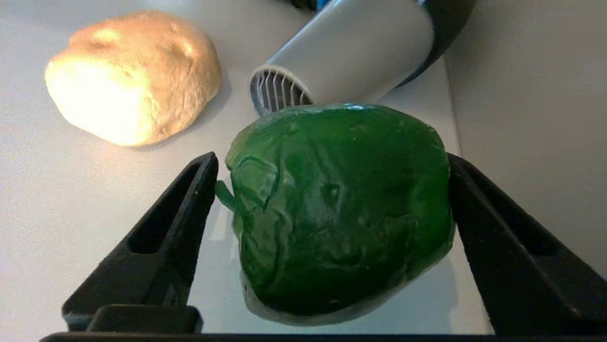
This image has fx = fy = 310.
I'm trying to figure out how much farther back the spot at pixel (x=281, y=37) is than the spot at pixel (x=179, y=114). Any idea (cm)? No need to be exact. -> 8cm more distance.
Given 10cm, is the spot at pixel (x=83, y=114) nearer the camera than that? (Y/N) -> N
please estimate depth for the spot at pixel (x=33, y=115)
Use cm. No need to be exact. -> I'd estimate 20cm.
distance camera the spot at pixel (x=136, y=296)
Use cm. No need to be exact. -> It's 6cm away.
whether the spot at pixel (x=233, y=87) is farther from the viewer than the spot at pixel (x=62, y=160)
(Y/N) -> Y
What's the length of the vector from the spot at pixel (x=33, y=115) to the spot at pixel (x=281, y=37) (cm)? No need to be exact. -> The distance is about 20cm.
